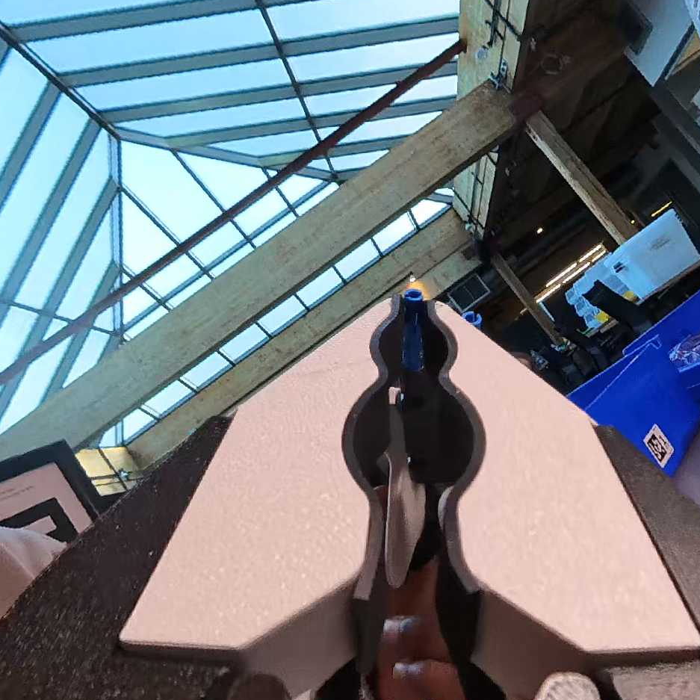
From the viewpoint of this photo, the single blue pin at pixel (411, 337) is 13 centimeters away.
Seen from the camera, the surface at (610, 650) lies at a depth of 6 centimeters.
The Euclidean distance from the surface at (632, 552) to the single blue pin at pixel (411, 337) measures 7 centimeters.
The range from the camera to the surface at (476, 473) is 8 centimeters.
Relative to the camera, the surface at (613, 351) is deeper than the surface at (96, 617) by 453 centimeters.
